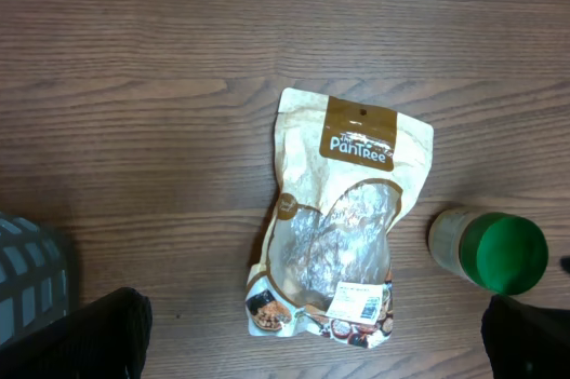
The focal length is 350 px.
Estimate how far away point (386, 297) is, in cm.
32.5
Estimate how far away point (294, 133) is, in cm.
31.8
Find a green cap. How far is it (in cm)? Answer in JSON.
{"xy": [503, 248], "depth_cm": 27.4}
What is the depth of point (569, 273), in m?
0.297
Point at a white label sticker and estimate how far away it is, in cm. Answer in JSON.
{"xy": [357, 302], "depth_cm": 31.3}
